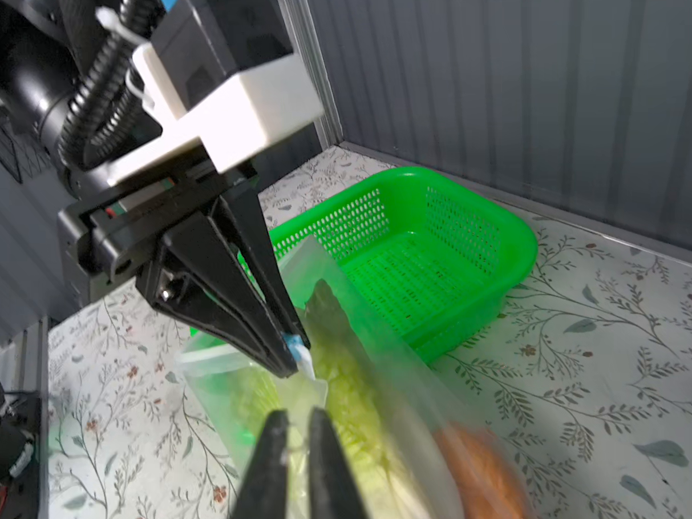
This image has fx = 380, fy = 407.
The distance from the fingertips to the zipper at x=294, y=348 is 8.0 cm.
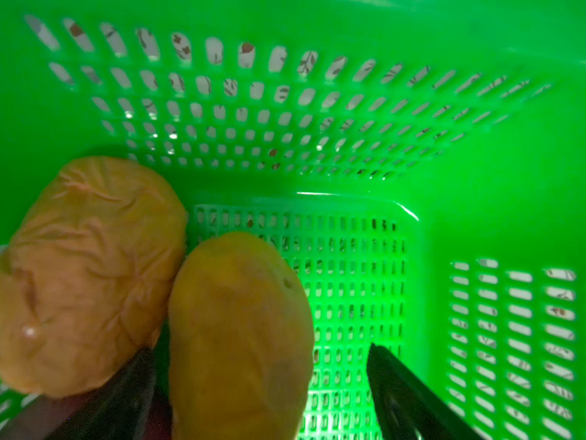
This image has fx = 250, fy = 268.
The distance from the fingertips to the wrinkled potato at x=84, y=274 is 7.0 cm.
